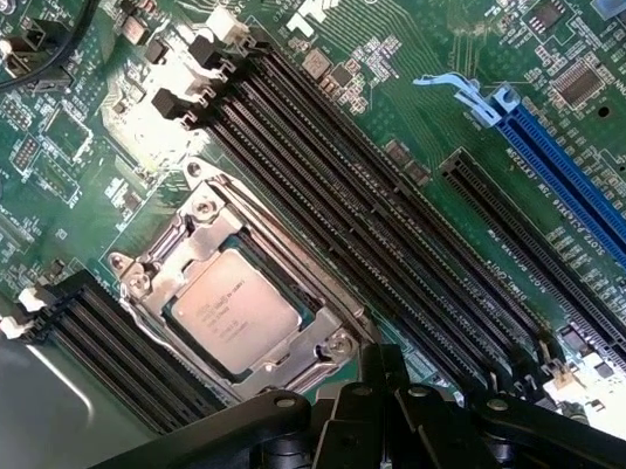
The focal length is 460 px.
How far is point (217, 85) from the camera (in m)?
0.144
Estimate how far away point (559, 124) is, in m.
0.134
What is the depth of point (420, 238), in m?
0.152
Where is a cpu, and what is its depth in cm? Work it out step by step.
Pixel: (232, 303)
Edge pixels: (189, 269), (272, 349)
Size in pixels = sqrt((272 - 189)**2 + (349 - 269)**2) = 115 px
Real size ~ 4.4 cm
Distance = focal length * real size / size in pixels = 460 * 4.4 / 115 = 17.6 cm
